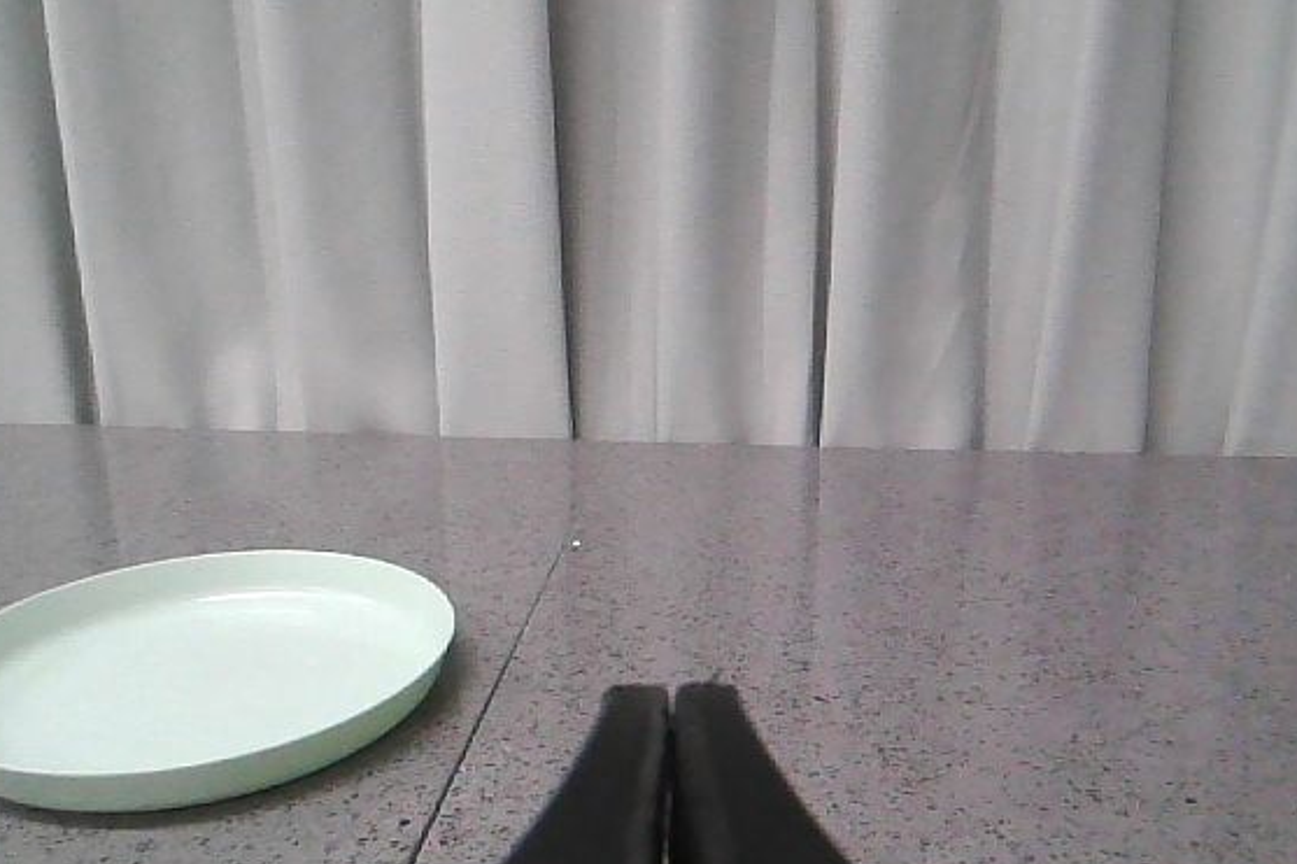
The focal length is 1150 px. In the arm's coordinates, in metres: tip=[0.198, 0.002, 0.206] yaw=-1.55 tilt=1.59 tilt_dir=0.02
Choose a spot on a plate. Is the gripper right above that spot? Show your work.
Plate: pixel (189, 676)
Going straight down, the gripper lands: below the picture
Error right in the picture ≈ -0.187 m
Error up in the picture ≈ 0.294 m
Picture right, in the arm's axes = (cos(yaw), sin(yaw)) = (cos(-1.55), sin(-1.55)) = (0.021, -1.000)
Picture up, in the arm's axes = (-sin(yaw), cos(yaw)) = (1.000, 0.021)
Move = error right · picture right + error up · picture up = -0.187 · (0.021, -1.000) + 0.294 · (1.000, 0.021) = (0.290, 0.193) m
Goal = tip + move = (0.198, 0.002) + (0.290, 0.193) = (0.488, 0.195) m
Distance to move = √(0.290² + 0.193²) = 0.348 m
Lined up (within 0.02 m)? 0.348 ≥ 0.02, so no
